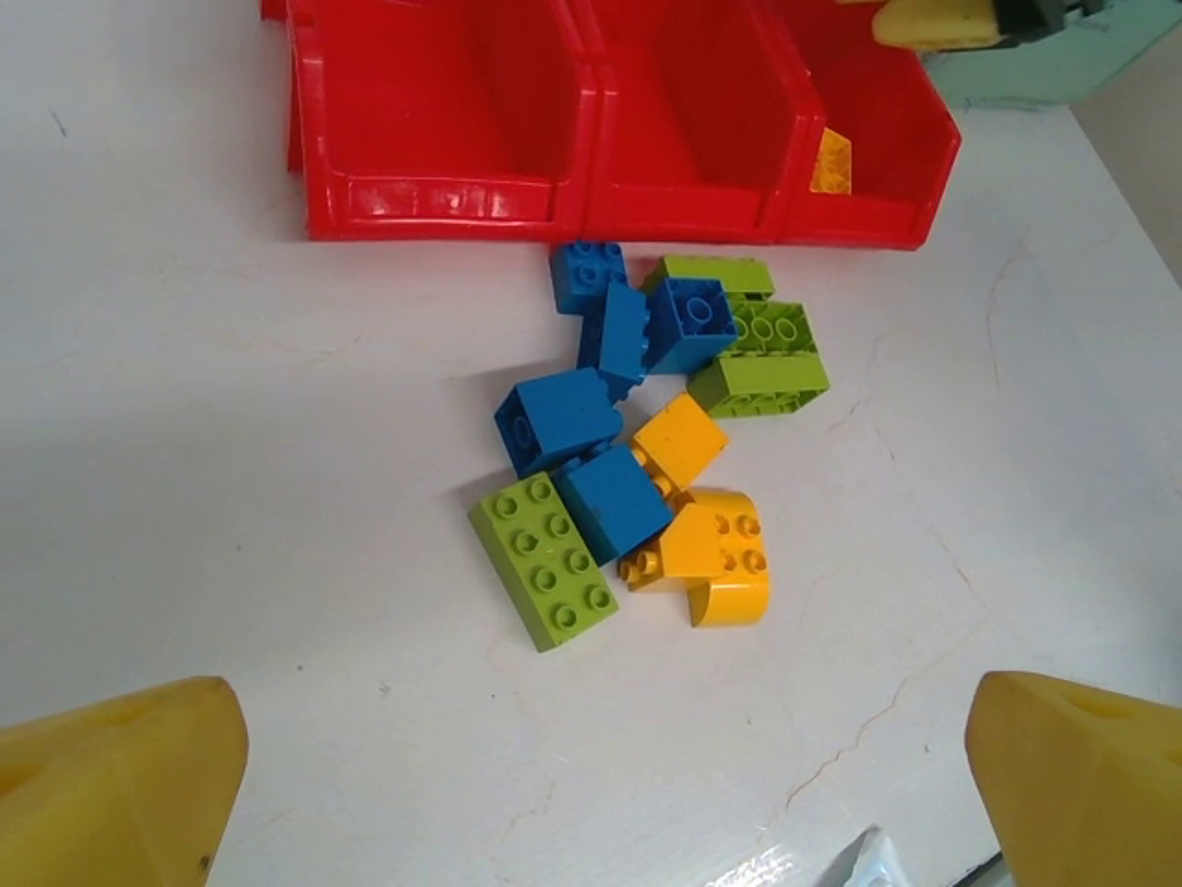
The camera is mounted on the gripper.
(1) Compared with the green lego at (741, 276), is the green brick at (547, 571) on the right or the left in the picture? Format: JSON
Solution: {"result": "left"}
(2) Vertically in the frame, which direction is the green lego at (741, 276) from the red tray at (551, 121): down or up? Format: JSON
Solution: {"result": "down"}
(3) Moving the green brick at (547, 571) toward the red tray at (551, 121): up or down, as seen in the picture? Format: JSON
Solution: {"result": "up"}
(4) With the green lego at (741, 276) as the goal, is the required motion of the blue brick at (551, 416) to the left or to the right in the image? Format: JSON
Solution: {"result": "right"}
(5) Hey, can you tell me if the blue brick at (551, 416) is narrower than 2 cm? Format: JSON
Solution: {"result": false}
